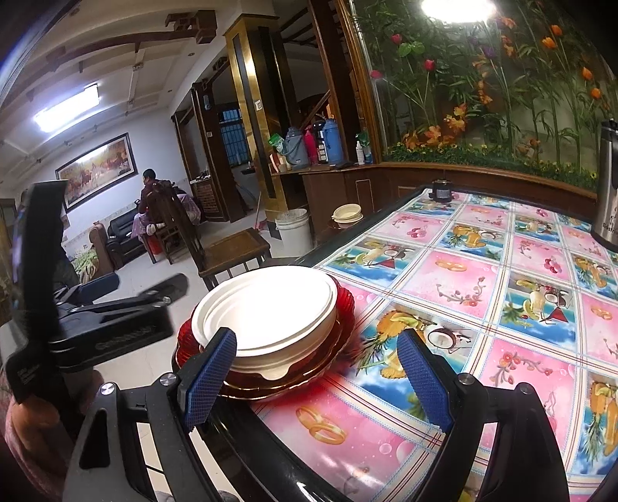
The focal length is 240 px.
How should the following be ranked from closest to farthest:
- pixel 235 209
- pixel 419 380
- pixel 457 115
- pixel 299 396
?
pixel 419 380, pixel 299 396, pixel 457 115, pixel 235 209

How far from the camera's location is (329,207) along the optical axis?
5.781ft

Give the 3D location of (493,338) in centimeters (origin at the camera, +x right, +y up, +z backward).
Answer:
(20.0, -8.1, -20.2)

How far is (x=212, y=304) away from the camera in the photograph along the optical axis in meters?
0.253

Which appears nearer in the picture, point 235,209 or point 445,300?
point 445,300

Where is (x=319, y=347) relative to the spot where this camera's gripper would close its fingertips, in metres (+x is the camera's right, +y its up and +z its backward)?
(0.003, -0.034, -0.067)

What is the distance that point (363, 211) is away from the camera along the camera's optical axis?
1.675 metres

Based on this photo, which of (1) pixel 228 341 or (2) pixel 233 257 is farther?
(2) pixel 233 257

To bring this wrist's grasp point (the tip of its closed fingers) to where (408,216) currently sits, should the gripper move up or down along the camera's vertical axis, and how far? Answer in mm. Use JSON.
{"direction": "up", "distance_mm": 156}

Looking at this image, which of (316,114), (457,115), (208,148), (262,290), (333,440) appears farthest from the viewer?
(208,148)

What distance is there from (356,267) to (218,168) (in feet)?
12.581

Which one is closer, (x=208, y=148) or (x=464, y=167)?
(x=464, y=167)

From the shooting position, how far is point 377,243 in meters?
0.450

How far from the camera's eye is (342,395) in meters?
0.197

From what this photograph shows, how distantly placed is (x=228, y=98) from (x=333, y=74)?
3676 mm

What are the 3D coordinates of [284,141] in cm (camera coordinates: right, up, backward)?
(-24.8, 101.6, -175.2)

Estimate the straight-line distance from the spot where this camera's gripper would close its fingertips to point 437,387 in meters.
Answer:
0.074

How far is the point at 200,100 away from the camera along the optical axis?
2.807m

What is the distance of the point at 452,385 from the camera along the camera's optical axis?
0.067m

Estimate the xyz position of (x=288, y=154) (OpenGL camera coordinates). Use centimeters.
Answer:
(-21.8, 90.7, -178.2)

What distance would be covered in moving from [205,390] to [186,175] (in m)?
5.603

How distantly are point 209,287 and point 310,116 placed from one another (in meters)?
1.727

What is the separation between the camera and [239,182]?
4094mm

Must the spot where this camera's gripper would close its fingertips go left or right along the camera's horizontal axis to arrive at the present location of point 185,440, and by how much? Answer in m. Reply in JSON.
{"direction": "left", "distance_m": 0.037}

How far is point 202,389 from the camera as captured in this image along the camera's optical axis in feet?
0.237

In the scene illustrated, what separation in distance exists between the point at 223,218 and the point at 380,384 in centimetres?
421.8

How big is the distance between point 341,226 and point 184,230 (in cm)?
79.2
